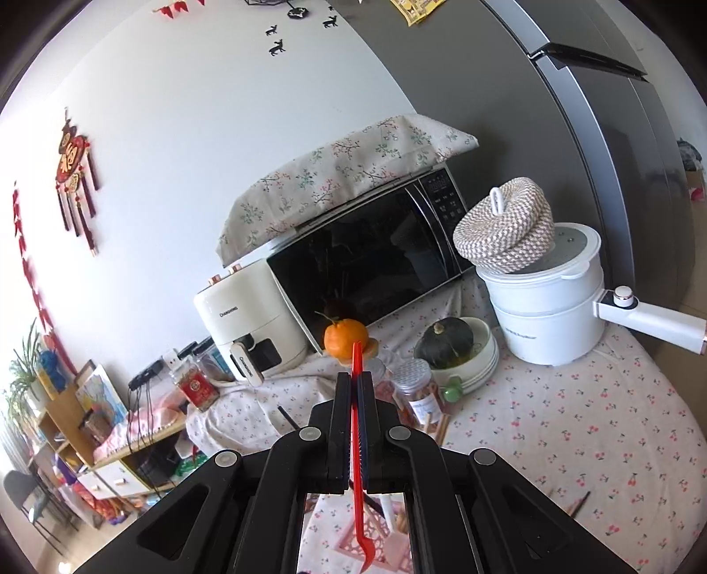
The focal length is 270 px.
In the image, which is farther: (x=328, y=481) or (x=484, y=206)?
(x=484, y=206)

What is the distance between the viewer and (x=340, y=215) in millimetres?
533

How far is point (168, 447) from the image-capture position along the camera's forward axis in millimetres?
788

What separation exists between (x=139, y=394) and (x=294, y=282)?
2.853 feet

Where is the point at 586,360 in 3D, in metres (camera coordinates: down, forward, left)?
(0.084, 0.330, -0.388)

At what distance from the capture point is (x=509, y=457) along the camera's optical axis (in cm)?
29.0

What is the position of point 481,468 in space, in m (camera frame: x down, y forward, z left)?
(0.045, 0.062, -0.036)

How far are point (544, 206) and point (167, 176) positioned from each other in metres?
1.075

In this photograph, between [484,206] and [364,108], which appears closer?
[484,206]

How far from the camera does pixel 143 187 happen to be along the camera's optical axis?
2.298 feet

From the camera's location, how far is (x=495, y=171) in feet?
1.921

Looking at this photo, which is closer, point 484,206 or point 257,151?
point 484,206

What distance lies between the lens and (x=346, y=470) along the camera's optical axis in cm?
7.0

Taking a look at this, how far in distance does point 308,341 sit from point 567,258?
0.647m

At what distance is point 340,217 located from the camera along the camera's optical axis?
0.536 m

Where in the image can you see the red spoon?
(355, 424)

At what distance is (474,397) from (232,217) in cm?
56.2

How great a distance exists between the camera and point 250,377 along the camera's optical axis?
0.605m
